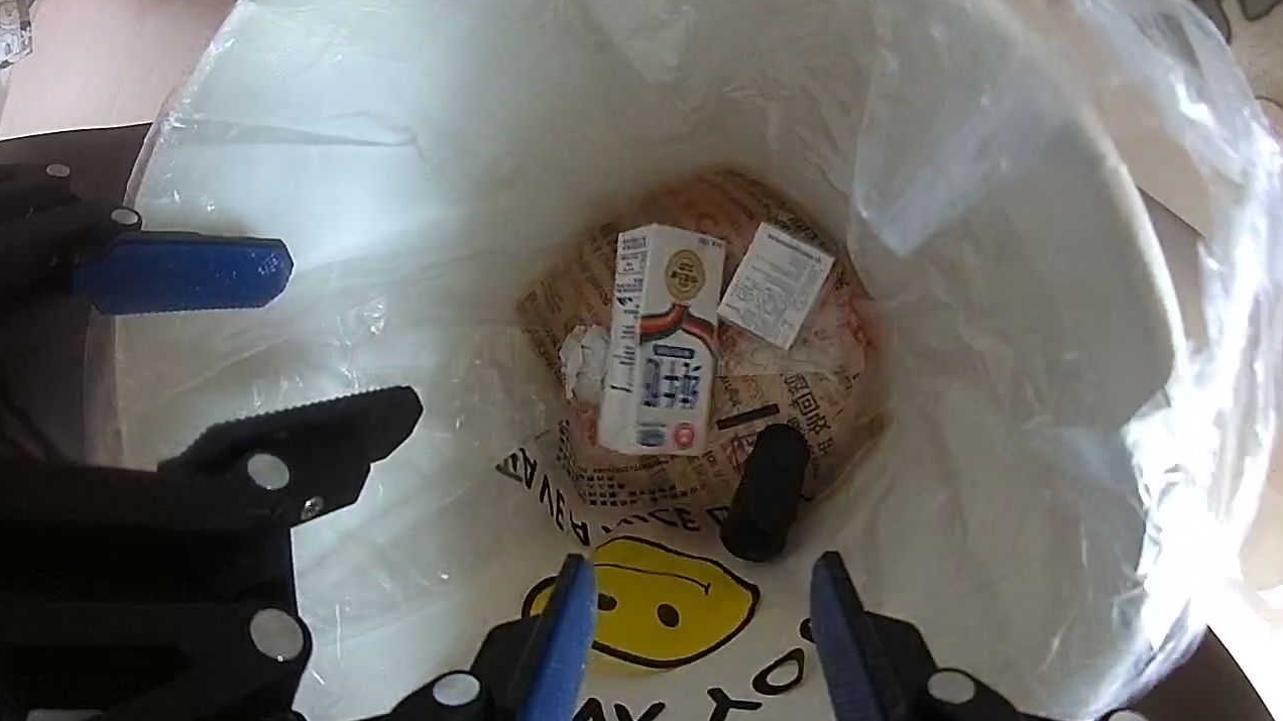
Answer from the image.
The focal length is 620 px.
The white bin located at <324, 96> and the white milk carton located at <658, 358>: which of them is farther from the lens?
The white milk carton is further away.
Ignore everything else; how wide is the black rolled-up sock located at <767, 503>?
About 3.5cm.
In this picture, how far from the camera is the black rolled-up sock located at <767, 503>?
It's roughly 31.5cm from the lens.
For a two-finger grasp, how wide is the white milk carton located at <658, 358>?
Just about 5.8cm.
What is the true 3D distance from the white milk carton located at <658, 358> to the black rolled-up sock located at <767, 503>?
About 9.5cm apart.
